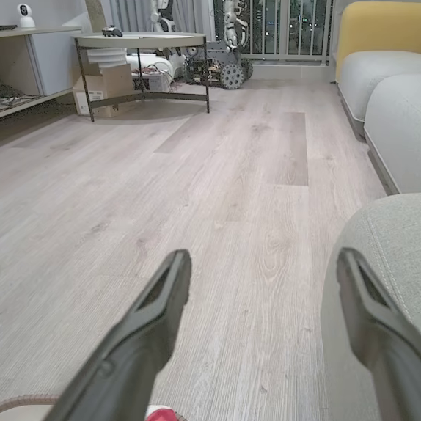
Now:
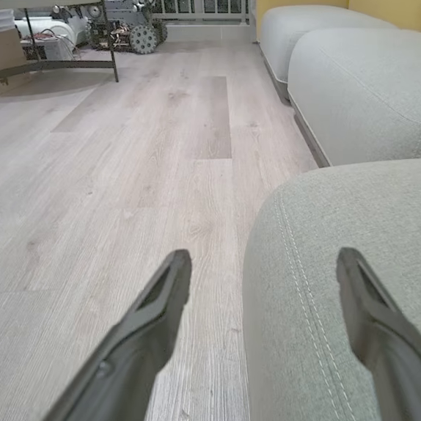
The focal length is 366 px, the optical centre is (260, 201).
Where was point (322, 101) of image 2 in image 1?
[399, 140]
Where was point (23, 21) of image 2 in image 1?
[133, 57]
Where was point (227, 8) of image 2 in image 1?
[309, 50]
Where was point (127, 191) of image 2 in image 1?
[216, 206]
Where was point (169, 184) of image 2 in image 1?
[252, 204]
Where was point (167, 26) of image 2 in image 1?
[253, 65]
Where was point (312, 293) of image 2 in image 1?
[393, 277]
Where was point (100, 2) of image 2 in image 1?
[202, 45]
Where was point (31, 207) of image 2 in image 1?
[138, 212]
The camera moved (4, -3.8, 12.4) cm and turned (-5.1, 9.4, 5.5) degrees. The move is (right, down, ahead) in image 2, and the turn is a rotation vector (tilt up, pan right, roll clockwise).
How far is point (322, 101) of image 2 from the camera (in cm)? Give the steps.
Same point in image 1: (399, 140)
Lens distortion: small
Corrected for the turn = (399, 140) rotated by (5.1, -9.4, -5.5) degrees = (328, 100)
Disparity in x = 328 − 322 = 6 px, too small to triangulate
Estimated depth ≈ 106.8 cm
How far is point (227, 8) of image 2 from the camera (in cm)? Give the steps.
Same point in image 1: (309, 50)
Lens distortion: small
Corrected for the turn = (309, 50) rotated by (5.1, -9.4, -5.5) degrees = (233, 10)
Disparity in x = 233 − 227 = 6 px, too small to triangulate
Estimated depth ≈ 350.2 cm
